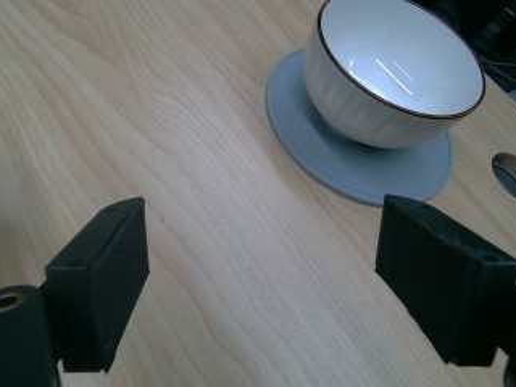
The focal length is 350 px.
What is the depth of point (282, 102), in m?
0.27
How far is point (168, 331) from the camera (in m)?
0.18
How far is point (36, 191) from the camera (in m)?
0.19
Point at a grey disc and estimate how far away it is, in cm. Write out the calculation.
Location: (365, 171)
Opposite edges: (266, 91), (438, 189)
Size in the image = √((438 - 266)² + (189 - 91)²) = 198 px
Actual size ≈ 15.0 cm
Depth = focal length · actual size / size in the image = 350 · 15.0 / 198 = 26.5 cm
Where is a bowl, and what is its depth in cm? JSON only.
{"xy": [386, 107], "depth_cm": 19.3}
